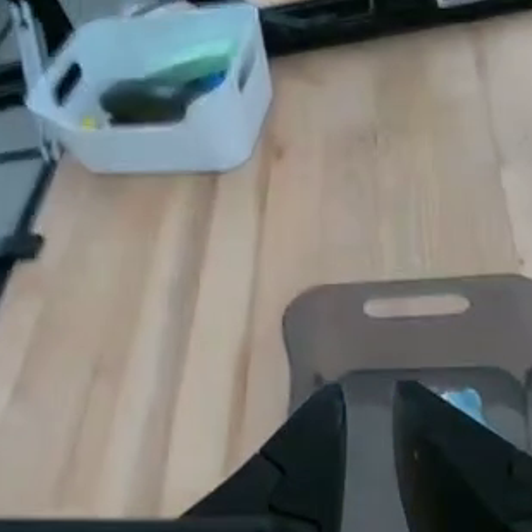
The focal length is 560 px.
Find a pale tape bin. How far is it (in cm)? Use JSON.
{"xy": [121, 47], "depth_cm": 54.8}
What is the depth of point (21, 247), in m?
0.496
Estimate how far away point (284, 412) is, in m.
0.354
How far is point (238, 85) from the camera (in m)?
0.476
